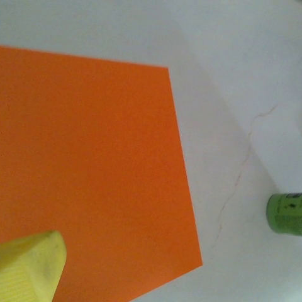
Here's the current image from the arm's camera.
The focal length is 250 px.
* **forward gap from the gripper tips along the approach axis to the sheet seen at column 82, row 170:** 90 millimeters
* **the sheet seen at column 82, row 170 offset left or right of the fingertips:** left by 78 millimeters
